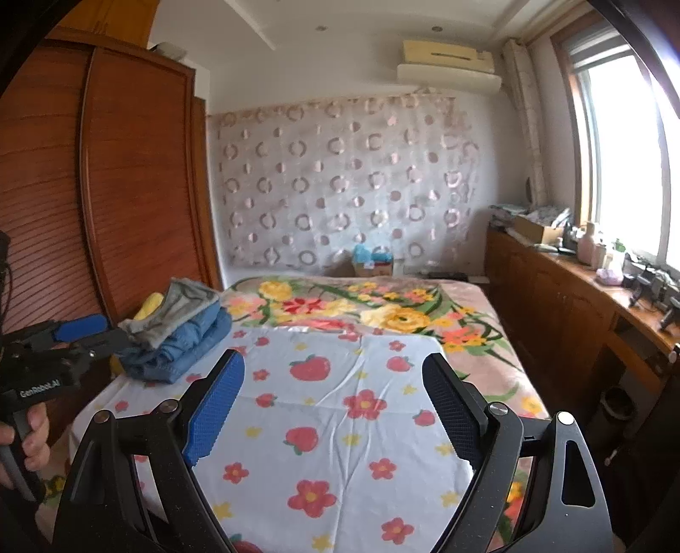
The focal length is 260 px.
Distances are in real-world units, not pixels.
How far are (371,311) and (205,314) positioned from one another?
2.820 ft

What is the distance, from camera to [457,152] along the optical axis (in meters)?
1.753

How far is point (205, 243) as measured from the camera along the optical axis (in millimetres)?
1409

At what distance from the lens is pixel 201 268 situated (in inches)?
54.64

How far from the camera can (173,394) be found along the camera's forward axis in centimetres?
39.3

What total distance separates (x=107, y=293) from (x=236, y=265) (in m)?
1.706

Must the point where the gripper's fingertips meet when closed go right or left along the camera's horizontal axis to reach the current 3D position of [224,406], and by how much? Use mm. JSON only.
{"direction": "left", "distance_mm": 45}

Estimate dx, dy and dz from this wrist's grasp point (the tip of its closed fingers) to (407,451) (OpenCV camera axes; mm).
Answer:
(100, 194, 163)

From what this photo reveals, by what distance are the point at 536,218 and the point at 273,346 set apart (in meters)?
1.820

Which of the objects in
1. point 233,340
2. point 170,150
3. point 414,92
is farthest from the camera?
point 414,92

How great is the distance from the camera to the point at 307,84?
173.5 cm

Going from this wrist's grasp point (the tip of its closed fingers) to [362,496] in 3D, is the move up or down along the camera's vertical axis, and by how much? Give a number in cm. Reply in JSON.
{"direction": "down", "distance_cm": 21.9}

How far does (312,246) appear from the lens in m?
2.249

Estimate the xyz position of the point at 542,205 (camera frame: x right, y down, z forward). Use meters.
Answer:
(1.602, -0.587, 1.459)

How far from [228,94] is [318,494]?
2.715 m

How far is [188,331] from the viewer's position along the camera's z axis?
468 mm

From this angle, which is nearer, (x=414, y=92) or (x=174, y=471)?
(x=174, y=471)

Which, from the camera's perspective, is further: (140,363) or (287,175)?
(287,175)

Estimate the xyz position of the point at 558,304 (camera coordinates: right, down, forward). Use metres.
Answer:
(1.209, 0.121, 1.015)

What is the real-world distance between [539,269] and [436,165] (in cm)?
112.7

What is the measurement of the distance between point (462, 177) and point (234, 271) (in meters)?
2.229

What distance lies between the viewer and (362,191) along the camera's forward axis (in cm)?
202.7

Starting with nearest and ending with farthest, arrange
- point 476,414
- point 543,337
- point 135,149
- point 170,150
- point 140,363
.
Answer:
point 476,414 < point 140,363 < point 135,149 < point 170,150 < point 543,337

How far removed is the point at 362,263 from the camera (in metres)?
2.069

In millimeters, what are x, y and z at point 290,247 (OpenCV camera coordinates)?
(-374, -303, 2275)

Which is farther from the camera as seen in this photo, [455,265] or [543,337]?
[455,265]

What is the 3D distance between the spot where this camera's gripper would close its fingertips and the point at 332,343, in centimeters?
43.6
